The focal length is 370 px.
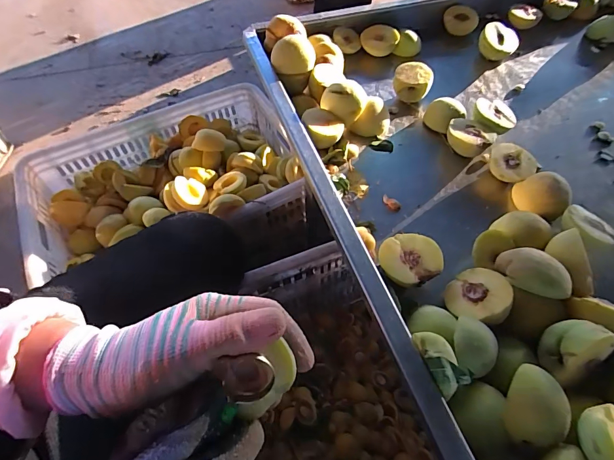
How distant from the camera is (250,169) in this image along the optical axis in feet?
2.368

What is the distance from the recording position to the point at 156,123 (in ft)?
2.633

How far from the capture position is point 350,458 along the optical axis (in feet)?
1.671

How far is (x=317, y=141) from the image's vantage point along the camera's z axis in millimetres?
509

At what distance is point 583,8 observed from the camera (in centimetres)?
73.3

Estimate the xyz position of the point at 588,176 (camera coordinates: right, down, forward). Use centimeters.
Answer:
(39.0, -7.4, 50.6)

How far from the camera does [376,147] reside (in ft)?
1.759

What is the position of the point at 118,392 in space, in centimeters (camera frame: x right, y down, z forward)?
(-10.7, 9.2, 20.7)

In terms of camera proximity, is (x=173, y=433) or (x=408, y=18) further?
(x=408, y=18)

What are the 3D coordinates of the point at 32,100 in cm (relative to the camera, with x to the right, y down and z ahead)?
(-97.4, -46.1, 129.6)

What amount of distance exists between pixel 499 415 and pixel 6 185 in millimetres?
1319

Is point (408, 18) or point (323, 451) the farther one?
point (408, 18)

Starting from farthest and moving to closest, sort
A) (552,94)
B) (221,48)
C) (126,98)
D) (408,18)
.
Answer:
1. (221,48)
2. (126,98)
3. (408,18)
4. (552,94)

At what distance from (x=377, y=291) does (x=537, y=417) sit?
0.156m

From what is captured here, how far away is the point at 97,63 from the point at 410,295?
60.57 inches

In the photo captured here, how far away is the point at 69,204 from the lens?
724mm

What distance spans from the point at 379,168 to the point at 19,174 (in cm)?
66.9

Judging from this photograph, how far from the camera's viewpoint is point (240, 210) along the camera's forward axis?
2.114 feet

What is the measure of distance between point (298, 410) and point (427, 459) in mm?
210

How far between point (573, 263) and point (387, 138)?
0.292 m

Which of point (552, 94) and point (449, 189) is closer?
point (449, 189)

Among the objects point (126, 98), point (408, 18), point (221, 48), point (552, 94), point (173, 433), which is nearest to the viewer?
point (173, 433)

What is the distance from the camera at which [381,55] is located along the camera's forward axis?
0.666 meters
